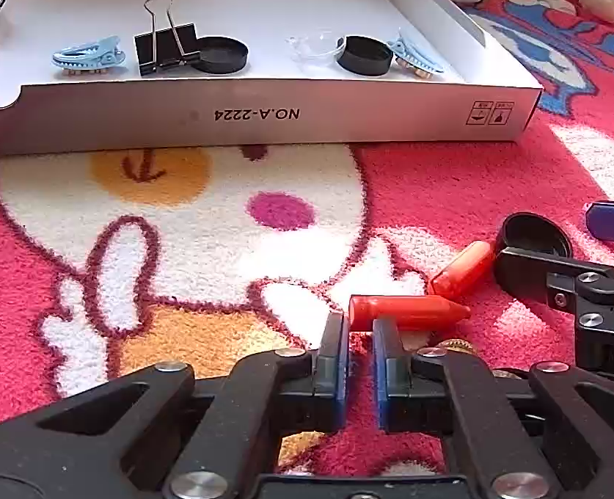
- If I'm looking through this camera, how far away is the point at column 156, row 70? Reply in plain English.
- The distance between the lens and the point at column 156, row 70 is 10.7 in.
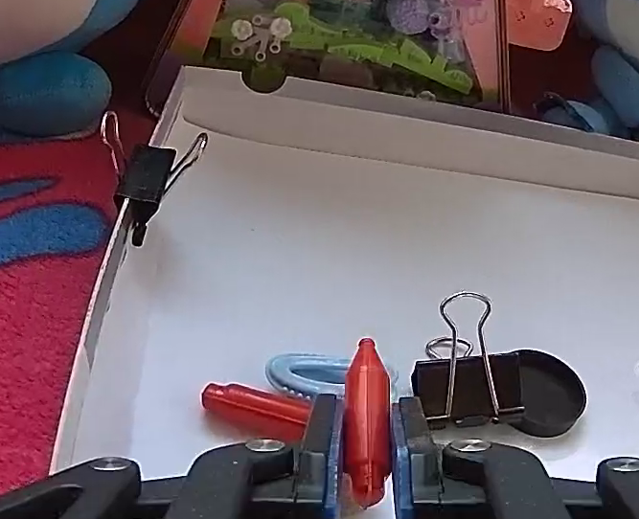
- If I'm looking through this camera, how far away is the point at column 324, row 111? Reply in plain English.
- The distance between the lens and the point at column 324, row 111 is 12.8 in.
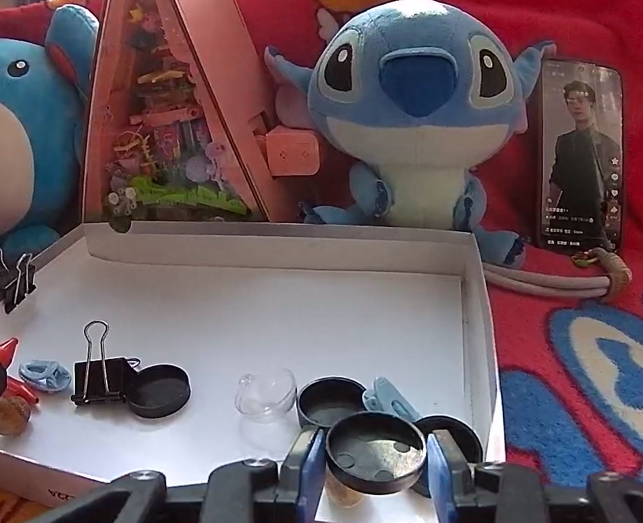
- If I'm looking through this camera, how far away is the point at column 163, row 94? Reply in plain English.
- The distance between the lens and the point at column 163, row 94 is 14.7 in.
